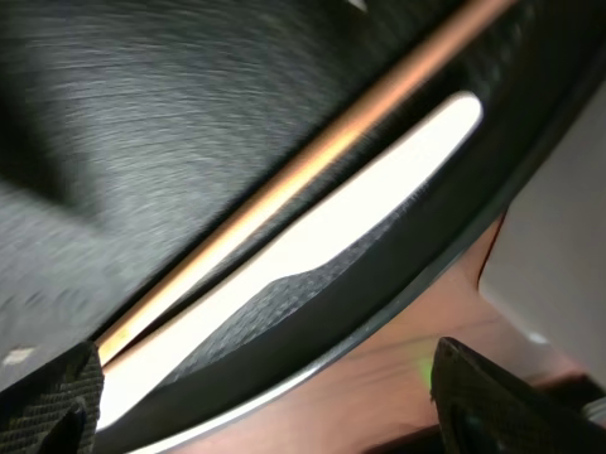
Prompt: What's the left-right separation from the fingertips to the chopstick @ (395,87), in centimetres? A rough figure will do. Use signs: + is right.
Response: +4

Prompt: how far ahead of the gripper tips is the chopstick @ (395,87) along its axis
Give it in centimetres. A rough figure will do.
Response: 4

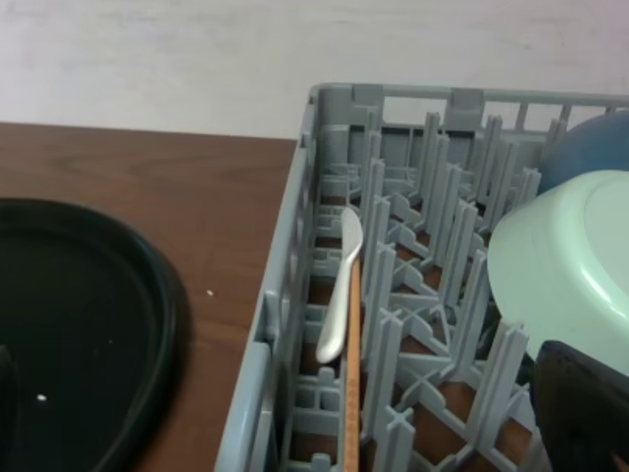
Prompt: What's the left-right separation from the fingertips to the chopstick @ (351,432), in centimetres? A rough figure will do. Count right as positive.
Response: +4

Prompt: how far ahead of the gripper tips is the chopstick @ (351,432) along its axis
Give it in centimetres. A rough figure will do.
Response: 11

